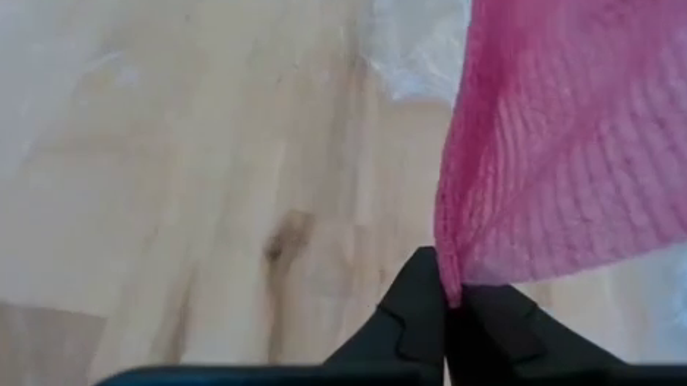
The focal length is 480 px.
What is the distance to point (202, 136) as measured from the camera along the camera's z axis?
0.21m

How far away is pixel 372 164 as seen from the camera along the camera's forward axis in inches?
9.19

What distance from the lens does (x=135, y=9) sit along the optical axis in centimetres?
23.8

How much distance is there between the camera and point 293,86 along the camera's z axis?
0.802 ft

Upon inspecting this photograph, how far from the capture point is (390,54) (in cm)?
28.2

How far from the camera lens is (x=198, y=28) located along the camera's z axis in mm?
245

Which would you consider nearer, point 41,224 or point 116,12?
point 41,224

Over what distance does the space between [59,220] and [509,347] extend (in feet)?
0.54

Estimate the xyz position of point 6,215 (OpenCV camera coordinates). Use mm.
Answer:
(-112, 8, 170)

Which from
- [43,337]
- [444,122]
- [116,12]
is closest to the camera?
[43,337]

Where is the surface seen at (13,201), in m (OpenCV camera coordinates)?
(-0.112, 0.003, 0.173)

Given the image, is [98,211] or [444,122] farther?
[444,122]

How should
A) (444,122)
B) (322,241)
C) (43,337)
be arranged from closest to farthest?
1. (43,337)
2. (322,241)
3. (444,122)

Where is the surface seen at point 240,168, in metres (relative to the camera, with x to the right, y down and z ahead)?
(-0.043, -0.010, 0.210)

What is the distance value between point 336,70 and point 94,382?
0.590 feet

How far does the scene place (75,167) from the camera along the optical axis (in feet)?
0.61

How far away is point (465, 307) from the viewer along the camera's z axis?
0.252 ft

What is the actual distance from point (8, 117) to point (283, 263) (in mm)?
115

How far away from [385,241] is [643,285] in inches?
6.06

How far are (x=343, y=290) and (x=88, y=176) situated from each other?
105 mm

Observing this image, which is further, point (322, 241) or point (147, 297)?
point (322, 241)

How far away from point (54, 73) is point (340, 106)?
12.3 cm

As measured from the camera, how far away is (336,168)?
22.6 centimetres
